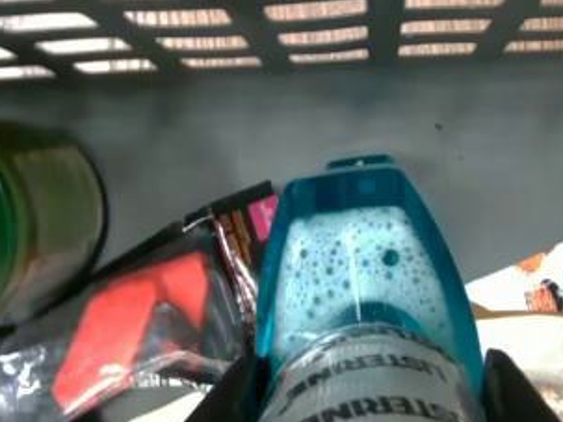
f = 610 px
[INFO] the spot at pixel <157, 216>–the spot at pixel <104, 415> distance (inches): 3.2
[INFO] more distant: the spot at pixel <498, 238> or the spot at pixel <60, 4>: spot at pixel <498, 238>
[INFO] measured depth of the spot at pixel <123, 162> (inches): 9.5
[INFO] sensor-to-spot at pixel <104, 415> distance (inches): 9.9
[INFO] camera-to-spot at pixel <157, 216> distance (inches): 9.5
